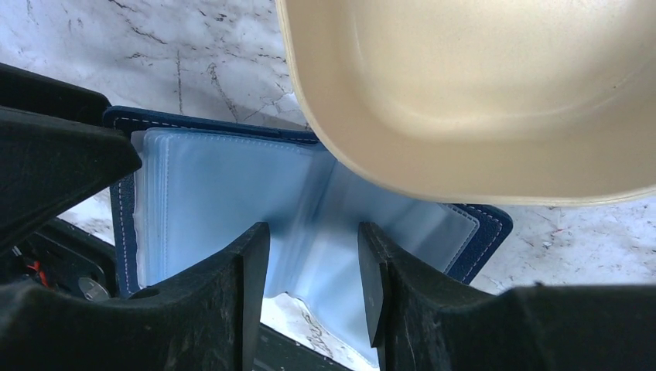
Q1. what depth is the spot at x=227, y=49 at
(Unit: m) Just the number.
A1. 0.135

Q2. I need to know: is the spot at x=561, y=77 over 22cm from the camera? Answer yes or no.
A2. No

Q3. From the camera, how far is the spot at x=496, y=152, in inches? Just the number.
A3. 3.9

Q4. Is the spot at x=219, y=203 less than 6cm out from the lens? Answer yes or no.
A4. No

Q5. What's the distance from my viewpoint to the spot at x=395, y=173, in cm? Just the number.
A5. 9.3

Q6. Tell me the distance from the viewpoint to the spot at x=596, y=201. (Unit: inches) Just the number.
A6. 3.0

